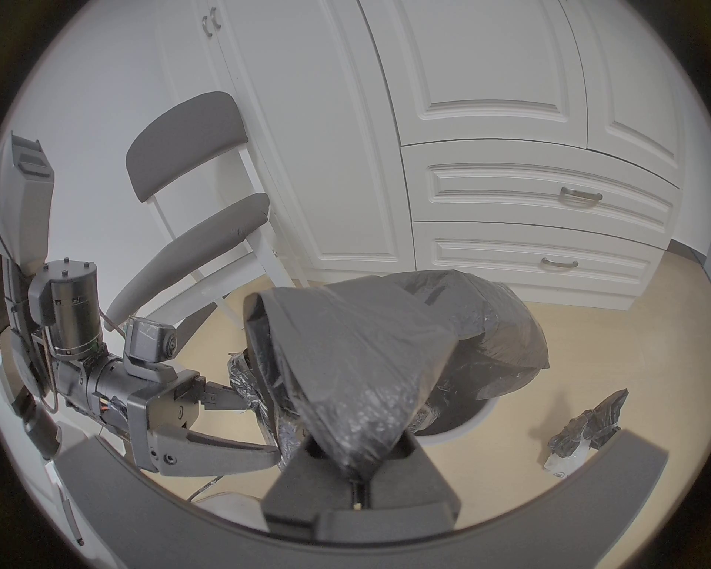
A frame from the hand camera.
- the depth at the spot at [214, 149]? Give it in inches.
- About 15.0 inches.
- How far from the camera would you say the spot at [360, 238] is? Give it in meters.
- Looks like 0.563 meters.
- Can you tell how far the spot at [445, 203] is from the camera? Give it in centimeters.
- 39.0 centimeters or so.
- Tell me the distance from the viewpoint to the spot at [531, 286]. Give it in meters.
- 0.421 meters from the camera.
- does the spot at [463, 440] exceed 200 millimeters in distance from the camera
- yes
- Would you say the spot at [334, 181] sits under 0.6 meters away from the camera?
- yes
